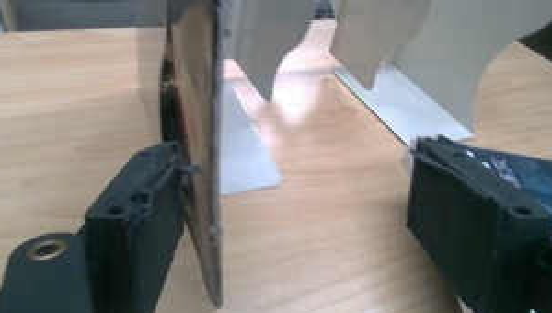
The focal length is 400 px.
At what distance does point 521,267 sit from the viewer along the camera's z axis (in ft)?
0.24

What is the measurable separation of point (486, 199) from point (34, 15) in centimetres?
187.1

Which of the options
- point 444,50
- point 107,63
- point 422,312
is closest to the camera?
point 422,312

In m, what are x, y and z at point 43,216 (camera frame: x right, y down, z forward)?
(-0.144, 0.037, 0.238)

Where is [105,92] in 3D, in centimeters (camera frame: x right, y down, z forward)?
(-14.7, -5.5, 33.5)

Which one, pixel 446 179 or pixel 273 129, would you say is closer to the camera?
pixel 446 179

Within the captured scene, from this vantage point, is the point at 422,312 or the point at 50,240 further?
the point at 422,312

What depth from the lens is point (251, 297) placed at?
23.2 centimetres

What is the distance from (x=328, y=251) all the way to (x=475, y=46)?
0.25m

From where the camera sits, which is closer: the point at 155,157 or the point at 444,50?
the point at 155,157

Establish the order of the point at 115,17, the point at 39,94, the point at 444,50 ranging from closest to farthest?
1. the point at 39,94
2. the point at 444,50
3. the point at 115,17

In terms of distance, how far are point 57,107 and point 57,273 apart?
294mm

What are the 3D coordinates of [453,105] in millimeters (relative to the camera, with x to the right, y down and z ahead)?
(180, -52, 413)

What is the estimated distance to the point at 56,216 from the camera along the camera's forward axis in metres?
0.24

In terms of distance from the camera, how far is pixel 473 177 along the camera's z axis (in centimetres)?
8.2

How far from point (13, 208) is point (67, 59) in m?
0.17

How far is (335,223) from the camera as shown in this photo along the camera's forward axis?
0.936 ft

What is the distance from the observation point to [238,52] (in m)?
0.36

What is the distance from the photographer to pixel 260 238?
26.2cm

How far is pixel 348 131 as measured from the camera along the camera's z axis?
0.37 metres

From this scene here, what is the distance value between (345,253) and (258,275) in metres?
0.06

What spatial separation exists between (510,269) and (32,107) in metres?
0.33

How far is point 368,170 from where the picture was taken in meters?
0.33
